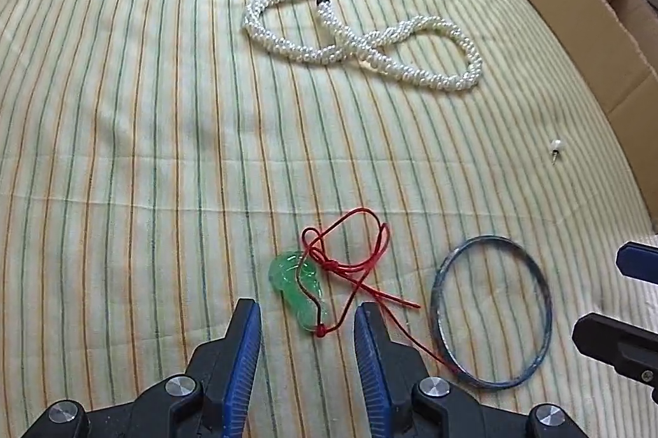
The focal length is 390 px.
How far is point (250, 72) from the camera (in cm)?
17.7
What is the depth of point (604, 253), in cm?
18.0
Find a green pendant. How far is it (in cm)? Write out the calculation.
Location: (294, 286)
Opposite edges: (279, 254), (323, 317)
Span in pixels = √((323 − 279)² + (317 − 254)²) = 77 px
Physical span ≈ 2.8 cm
Depth = focal length × physical span / span in pixels = 390 × 2.8 / 77 = 14.2 cm
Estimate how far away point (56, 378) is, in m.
0.11
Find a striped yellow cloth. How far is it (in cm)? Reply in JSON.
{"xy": [49, 168], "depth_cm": 13.8}
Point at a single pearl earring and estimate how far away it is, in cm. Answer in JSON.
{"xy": [555, 147], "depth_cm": 19.8}
